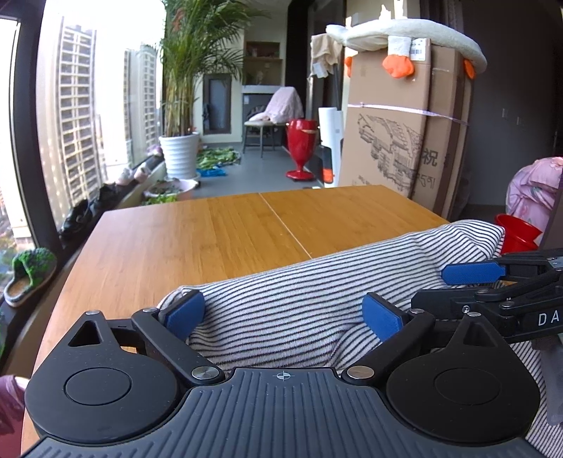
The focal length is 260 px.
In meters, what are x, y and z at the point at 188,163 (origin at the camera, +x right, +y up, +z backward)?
(-0.727, 0.535, -1.907)

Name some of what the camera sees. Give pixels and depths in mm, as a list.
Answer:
- striped shirt (317, 303): 143 mm
- wooden desk (225, 240): 303 mm

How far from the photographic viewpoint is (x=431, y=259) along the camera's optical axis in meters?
0.19

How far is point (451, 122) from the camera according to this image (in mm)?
531

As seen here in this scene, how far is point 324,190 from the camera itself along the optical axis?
1.559 ft

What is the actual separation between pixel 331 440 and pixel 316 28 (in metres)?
4.27

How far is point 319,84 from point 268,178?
206.3 centimetres

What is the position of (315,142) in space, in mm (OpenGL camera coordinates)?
(270, 734, -2060)

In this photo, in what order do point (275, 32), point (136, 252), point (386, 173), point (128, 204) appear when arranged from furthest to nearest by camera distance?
point (275, 32) → point (128, 204) → point (386, 173) → point (136, 252)

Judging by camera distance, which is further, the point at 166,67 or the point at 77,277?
the point at 166,67

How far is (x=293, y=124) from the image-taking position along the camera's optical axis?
2.06 m

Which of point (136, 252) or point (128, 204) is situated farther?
point (128, 204)

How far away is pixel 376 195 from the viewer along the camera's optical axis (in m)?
0.47

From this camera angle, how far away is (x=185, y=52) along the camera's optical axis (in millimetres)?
1544

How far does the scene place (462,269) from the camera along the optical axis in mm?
179

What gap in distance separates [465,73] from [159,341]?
84.5cm

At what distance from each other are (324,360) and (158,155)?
233.2cm

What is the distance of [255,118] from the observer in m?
3.14
